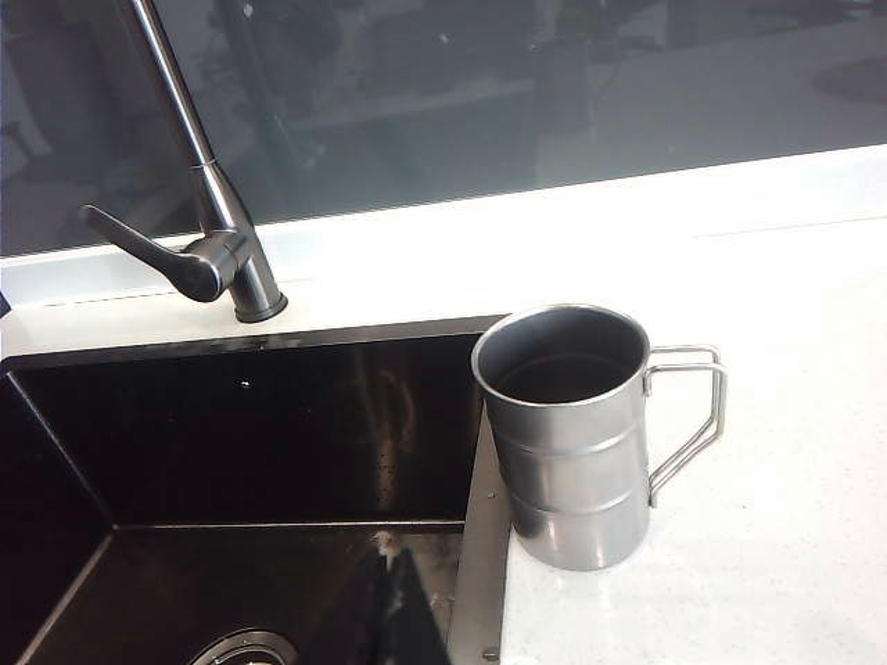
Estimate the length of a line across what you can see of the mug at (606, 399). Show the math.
Actual size ≈ 11.3 cm
Edges: (582, 305), (642, 535)
Apparent size = √((642 − 582)² + (535 − 305)²) = 238 px
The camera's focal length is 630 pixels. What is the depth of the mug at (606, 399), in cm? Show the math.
Distance = focal length × actual size / apparent size = 630 × 11.3 / 238 = 29.9 cm
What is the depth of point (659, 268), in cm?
51.7
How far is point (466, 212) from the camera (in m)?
0.57
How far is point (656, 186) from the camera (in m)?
0.53
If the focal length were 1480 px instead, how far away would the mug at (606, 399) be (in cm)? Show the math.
Distance = focal length × actual size / apparent size = 1480 × 11.3 / 238 = 70.3 cm
